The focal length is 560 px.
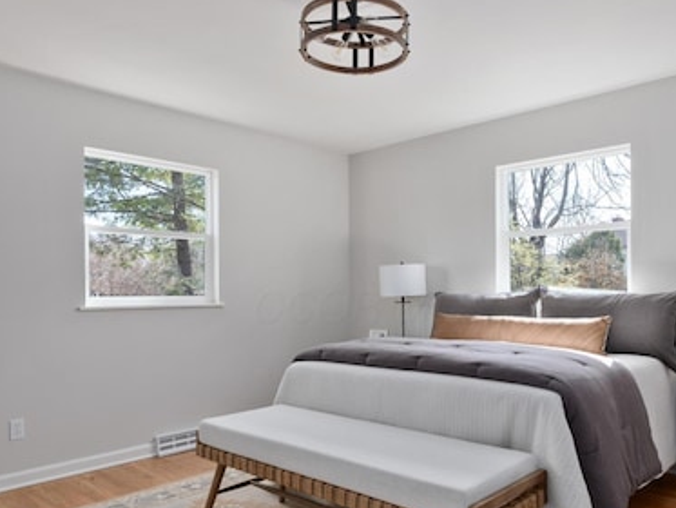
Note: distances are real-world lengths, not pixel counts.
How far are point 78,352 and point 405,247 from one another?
8.74ft

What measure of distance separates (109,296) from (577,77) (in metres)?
3.31

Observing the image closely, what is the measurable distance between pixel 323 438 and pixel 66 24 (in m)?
2.31

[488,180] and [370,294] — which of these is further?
[370,294]

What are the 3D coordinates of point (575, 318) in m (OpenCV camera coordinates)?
(1.47, 0.40, 3.36)

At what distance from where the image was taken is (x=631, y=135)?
360 centimetres

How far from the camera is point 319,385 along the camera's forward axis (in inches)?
113

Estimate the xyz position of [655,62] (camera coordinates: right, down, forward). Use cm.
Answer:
(182, -108, 323)

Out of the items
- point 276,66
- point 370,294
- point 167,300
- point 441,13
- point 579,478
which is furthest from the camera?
point 370,294

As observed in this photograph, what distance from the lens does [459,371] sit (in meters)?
2.43

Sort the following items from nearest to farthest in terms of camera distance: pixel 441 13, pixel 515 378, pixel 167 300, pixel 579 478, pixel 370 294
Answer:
pixel 579 478
pixel 515 378
pixel 441 13
pixel 167 300
pixel 370 294

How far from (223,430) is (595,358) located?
181 cm

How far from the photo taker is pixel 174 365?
4.04 m

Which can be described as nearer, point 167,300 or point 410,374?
point 410,374

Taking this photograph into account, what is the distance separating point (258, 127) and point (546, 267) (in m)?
2.47

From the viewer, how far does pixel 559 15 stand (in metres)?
2.72

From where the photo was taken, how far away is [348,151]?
5.35 m

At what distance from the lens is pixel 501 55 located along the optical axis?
3172mm

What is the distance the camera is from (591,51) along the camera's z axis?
3.10 meters

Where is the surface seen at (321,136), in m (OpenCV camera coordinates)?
(-0.12, -0.96, 4.85)

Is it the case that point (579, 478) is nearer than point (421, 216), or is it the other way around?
point (579, 478)

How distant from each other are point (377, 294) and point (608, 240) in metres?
2.07

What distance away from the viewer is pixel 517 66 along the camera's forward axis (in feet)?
10.9
